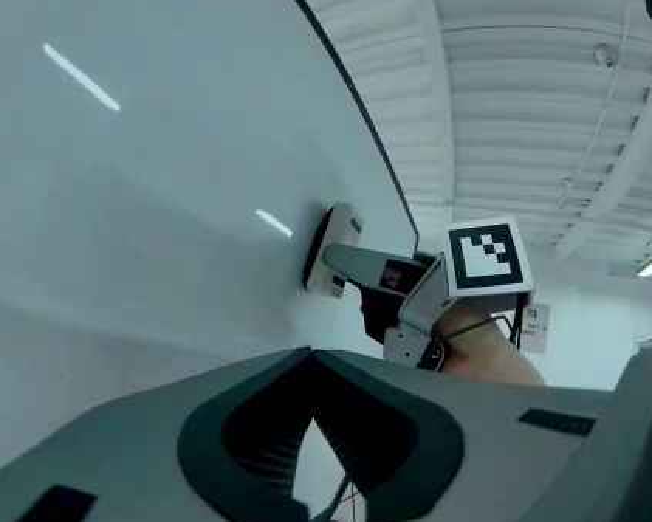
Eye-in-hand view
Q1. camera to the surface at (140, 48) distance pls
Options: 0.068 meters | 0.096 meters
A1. 0.096 meters

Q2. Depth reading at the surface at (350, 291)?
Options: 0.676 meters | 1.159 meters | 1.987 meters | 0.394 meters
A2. 0.394 meters

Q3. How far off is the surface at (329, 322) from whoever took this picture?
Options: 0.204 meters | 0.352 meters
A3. 0.352 meters

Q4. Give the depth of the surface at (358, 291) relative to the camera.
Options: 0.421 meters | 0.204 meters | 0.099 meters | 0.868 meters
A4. 0.421 meters

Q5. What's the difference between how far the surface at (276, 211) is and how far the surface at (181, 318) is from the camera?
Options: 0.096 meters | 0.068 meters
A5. 0.068 meters

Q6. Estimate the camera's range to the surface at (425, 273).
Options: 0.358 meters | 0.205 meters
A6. 0.205 meters

